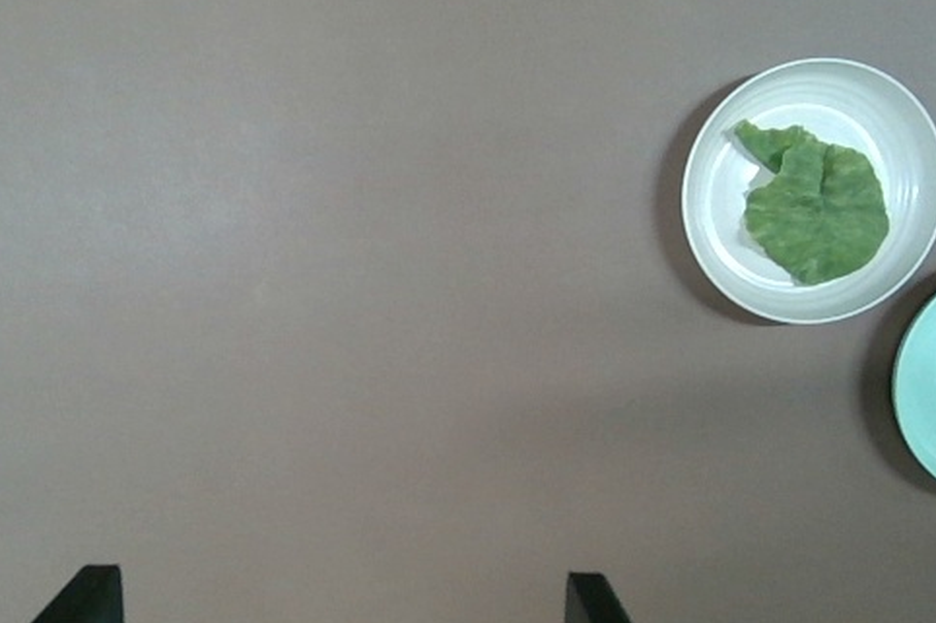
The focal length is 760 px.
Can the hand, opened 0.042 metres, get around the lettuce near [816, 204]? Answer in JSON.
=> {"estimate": false}
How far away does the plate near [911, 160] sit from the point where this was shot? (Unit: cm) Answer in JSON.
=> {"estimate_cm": 56.4}
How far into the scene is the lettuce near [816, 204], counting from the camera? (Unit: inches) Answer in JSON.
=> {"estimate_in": 22.3}
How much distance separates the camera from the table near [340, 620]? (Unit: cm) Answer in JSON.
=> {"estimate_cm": 63.3}
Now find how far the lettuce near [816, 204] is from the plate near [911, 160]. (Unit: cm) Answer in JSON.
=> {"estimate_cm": 7.8}
